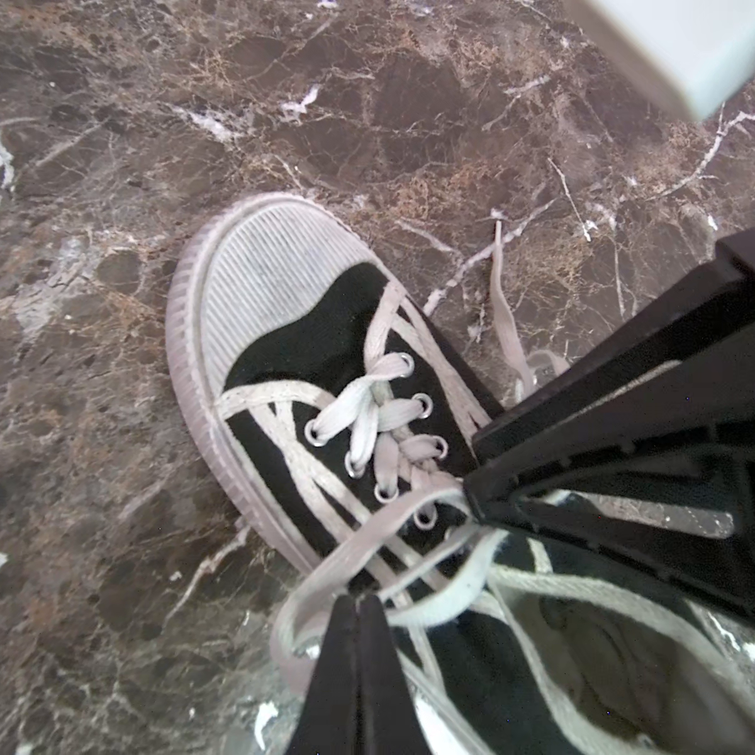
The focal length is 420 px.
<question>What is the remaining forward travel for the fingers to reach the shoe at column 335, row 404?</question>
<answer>5.9cm</answer>
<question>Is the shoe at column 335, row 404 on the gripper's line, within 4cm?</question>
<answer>yes</answer>
